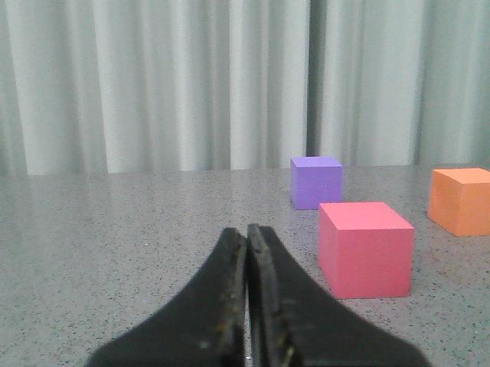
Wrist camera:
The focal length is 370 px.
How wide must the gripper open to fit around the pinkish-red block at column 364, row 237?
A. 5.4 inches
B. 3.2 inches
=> B
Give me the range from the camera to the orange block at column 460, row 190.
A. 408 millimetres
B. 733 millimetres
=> A
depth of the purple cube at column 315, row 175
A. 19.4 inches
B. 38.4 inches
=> A
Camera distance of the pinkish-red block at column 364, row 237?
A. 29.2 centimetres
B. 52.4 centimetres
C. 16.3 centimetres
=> A
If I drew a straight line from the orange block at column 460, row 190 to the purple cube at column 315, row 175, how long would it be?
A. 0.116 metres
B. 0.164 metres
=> B
